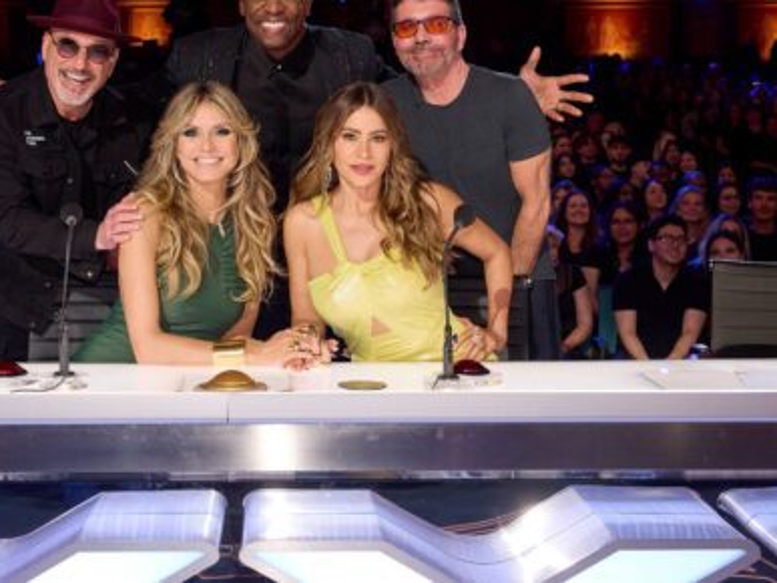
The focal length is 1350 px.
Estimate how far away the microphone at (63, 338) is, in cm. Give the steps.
Edges: (67, 204), (67, 388)
Physical size parallel to the image plane ≈ 33.6 cm
Size in the image = 388 − 204 = 184 px
Distance = focal length × physical size ÷ size in the image = 1350 × 33.6 ÷ 184 = 246.5 cm
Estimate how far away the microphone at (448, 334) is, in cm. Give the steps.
Edges: (461, 204), (443, 387)
Physical size parallel to the image plane ≈ 32.4 cm
Size in the image = √((461 − 443)² + (387 − 204)²) = 184 px
Distance = focal length × physical size ÷ size in the image = 1350 × 32.4 ÷ 184 = 237.7 cm
